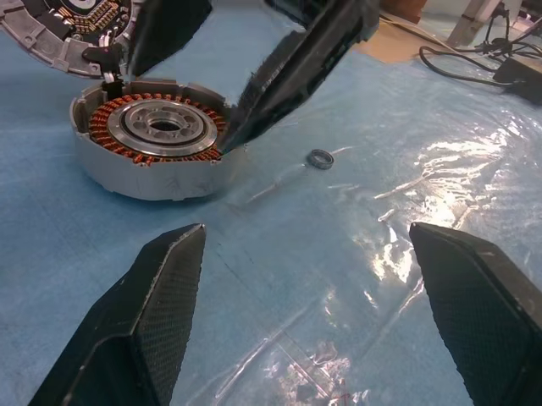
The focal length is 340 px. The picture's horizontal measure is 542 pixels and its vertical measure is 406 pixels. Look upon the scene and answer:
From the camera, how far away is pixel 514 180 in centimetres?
33.8

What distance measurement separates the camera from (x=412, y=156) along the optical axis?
0.315 m

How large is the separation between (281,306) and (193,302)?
0.073 meters

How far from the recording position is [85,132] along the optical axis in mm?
179

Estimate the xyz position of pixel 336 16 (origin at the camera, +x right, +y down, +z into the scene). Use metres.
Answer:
(0.023, -0.069, 0.120)

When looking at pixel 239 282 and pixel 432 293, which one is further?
pixel 239 282

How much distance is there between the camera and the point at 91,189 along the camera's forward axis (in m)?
0.181

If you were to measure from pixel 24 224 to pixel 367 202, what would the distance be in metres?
0.205

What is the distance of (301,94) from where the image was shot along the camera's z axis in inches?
5.32

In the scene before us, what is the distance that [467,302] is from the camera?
75 millimetres

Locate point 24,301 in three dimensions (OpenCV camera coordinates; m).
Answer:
(-0.099, 0.038, 0.130)

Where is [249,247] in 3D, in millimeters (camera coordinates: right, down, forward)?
(-13, 23, 182)

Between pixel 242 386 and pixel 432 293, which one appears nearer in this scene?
pixel 432 293

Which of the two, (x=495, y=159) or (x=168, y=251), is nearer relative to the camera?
(x=168, y=251)

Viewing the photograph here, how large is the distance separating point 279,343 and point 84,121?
0.507 ft

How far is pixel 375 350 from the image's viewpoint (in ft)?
0.515

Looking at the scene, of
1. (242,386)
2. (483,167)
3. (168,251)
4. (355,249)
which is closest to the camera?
(168,251)

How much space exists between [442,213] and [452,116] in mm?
235

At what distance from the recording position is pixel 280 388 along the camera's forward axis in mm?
133

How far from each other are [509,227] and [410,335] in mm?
168

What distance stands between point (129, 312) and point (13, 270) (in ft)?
0.366

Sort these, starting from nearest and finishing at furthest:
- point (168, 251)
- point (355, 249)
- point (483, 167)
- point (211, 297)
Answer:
point (168, 251), point (211, 297), point (355, 249), point (483, 167)

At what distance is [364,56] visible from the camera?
53.0cm
